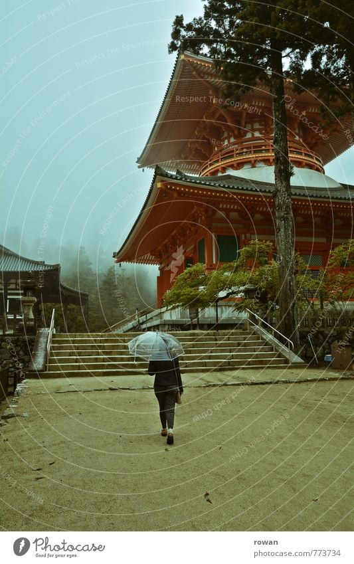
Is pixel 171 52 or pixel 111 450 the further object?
pixel 171 52

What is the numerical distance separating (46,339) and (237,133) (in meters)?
14.6

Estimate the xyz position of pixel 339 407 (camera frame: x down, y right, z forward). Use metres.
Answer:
(1.95, 2.52, 6.23)

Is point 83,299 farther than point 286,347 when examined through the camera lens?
Yes

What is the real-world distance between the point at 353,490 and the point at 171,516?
1.48 m

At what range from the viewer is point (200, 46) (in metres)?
12.3

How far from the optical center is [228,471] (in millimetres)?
3586

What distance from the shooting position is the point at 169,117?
21.7 metres

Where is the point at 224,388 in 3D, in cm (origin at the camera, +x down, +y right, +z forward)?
(210, 92, 785)

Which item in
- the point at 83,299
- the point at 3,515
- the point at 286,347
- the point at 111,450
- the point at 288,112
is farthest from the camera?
the point at 83,299

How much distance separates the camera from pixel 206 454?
13.4ft

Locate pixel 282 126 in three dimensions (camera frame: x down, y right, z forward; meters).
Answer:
(-4.75, 3.23, 12.23)

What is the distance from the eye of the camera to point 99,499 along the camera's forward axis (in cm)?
300

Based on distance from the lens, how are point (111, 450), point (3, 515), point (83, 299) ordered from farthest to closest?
point (83, 299) > point (111, 450) > point (3, 515)

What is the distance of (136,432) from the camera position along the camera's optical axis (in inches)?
195

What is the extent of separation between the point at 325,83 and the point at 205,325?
9.06 metres

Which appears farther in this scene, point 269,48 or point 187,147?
point 187,147

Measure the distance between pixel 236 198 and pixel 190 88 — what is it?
6827mm

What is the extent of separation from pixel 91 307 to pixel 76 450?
175 ft

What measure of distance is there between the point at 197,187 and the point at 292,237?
4659 millimetres

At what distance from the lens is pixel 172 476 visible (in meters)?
3.46

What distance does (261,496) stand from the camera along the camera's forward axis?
3010mm

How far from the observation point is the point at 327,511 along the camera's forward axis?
2758mm
